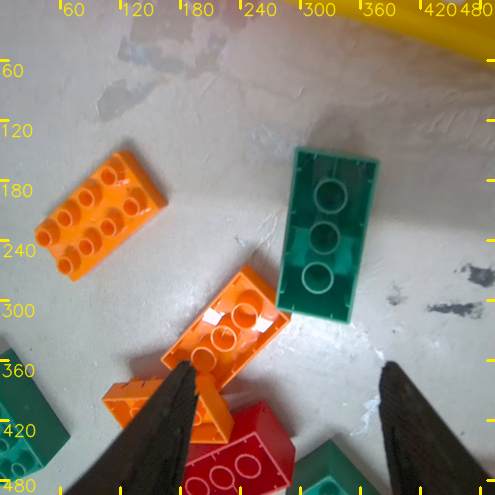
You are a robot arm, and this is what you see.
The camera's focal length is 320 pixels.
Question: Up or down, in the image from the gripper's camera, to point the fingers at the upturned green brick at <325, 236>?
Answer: up

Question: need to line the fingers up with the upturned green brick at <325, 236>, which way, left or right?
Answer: right

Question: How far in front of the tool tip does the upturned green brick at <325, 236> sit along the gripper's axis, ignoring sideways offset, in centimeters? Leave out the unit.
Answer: 5.0

